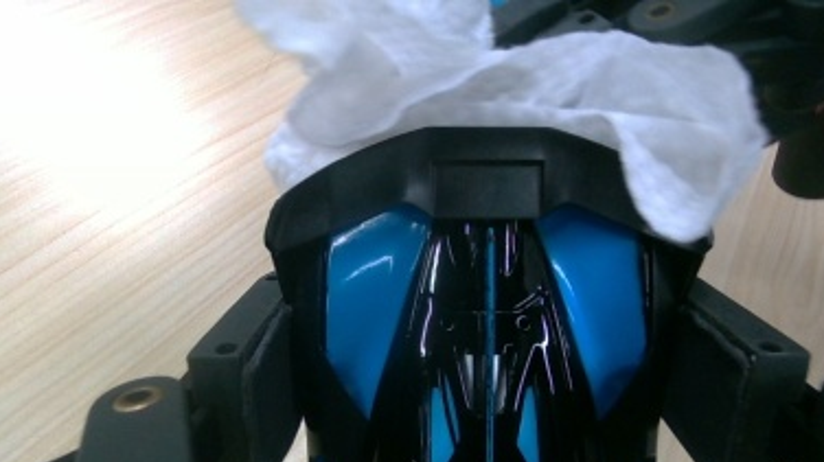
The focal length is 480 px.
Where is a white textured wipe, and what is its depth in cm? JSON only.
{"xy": [406, 71], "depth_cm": 7.6}
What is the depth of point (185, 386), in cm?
6.6
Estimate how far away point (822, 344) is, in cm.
22.2
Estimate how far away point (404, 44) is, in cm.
7.7
